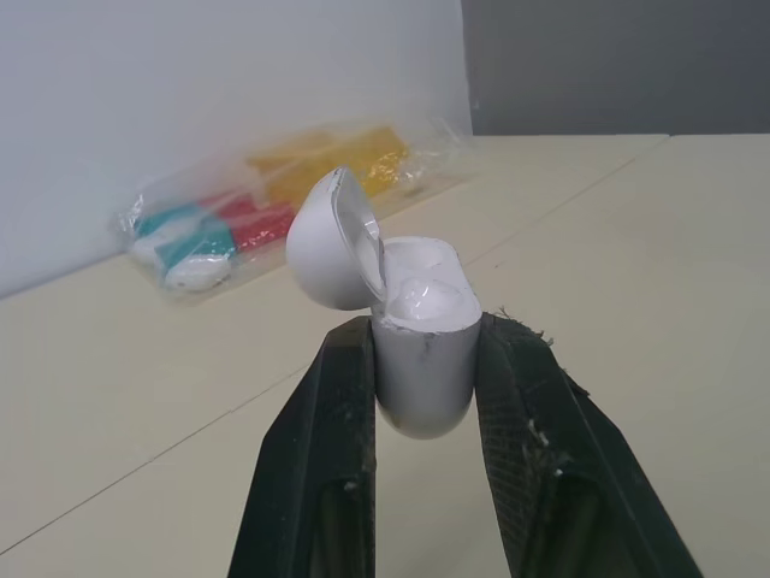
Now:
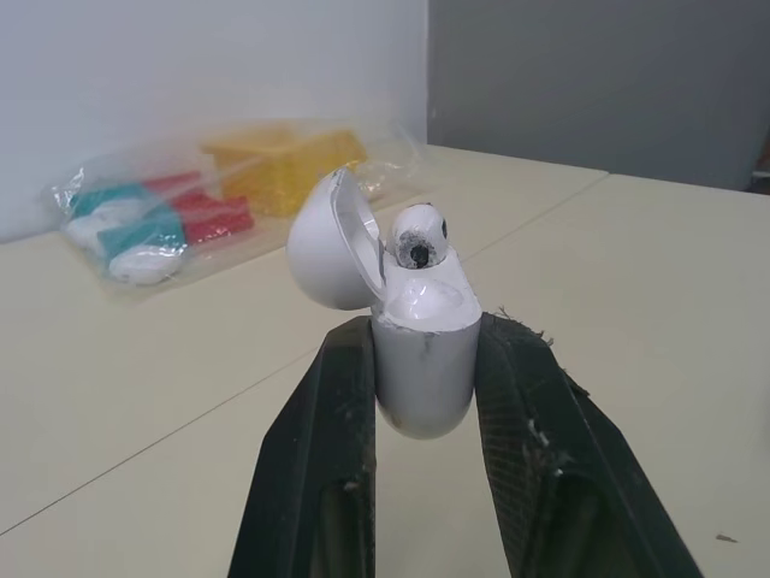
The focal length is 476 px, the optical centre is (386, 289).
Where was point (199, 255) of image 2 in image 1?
[244, 258]
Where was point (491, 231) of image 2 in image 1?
[536, 206]
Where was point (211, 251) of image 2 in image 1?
[258, 254]
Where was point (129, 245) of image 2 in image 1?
[182, 254]
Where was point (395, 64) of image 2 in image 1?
[431, 59]
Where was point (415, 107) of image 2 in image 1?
[456, 99]
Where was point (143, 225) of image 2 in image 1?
[194, 236]
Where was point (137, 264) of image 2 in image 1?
[190, 271]
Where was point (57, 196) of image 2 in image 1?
[122, 221]
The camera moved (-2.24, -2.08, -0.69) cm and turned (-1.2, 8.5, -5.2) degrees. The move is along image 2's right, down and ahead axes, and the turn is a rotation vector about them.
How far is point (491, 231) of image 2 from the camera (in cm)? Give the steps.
Match in image 1: (536, 206)
Lens distortion: small
Without the rotation = (536, 206) rotated by (1.2, -8.5, 5.2) degrees = (469, 209)
Parallax in x = 469 − 491 = -22 px
Pixels from centre = 469 − 386 = 83 px
Depth = (focal length × move right − pixels from centre × move ahead) / parallax = (476 × (-2.24) − 83 × (-0.69)) / (-22) = (-1066.24 − (-57.27)) / (-22) = -1008.97 / (-22) = 45.9 cm
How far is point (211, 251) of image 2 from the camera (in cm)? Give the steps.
Match in image 1: (258, 254)
Lens distortion: small
Without the rotation = (258, 254) rotated by (1.2, -8.5, 5.2) degrees = (183, 226)
Parallax in x = 183 − 211 = -28 px
Pixels from centre = 183 − 386 = -203 px
Depth = (focal length × move right − pixels from centre × move ahead) / parallax = (476 × (-2.24) − (-203) × (-0.69)) / (-28) = (-1066.24 − 140.07) / (-28) = -1206.31 / (-28) = 43.1 cm
